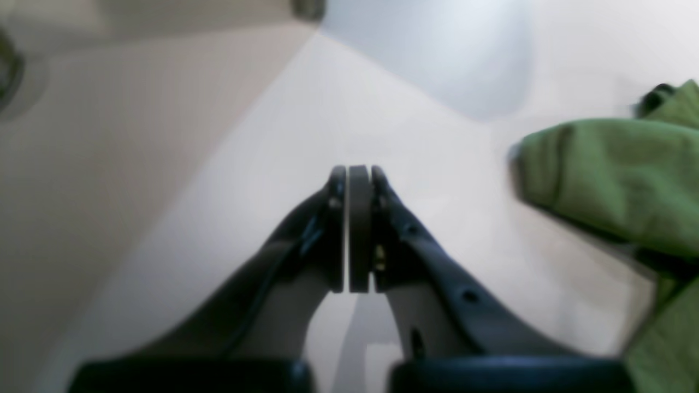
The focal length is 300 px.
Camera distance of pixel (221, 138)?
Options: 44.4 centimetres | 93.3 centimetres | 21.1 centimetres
21.1 centimetres
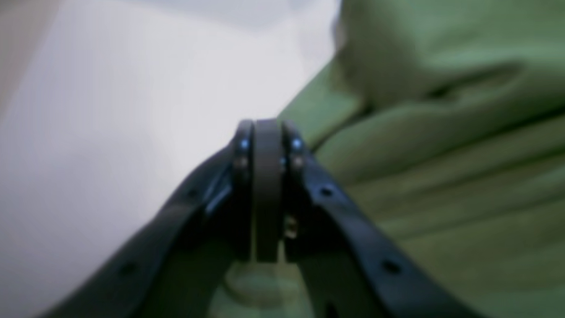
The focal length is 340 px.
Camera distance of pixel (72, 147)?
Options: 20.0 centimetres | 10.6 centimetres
20.0 centimetres
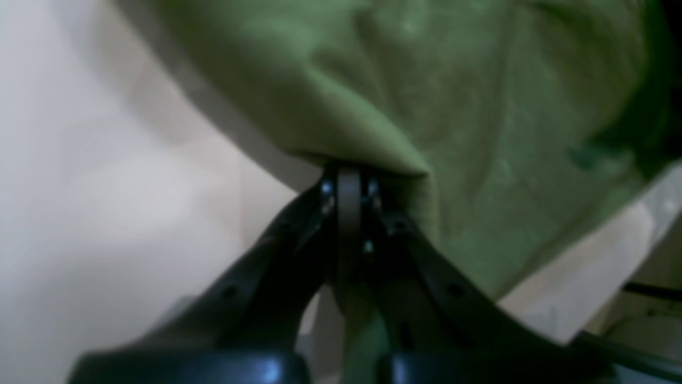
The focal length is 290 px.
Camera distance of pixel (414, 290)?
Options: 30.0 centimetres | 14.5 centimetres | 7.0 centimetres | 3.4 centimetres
7.0 centimetres
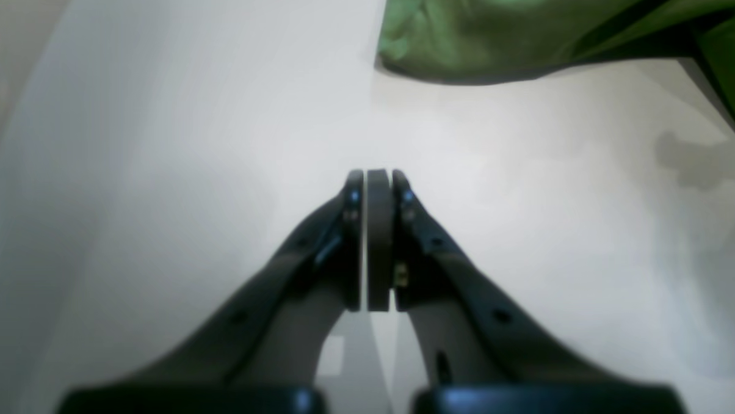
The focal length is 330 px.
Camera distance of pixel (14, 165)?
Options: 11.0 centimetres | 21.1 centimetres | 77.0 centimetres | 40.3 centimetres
21.1 centimetres
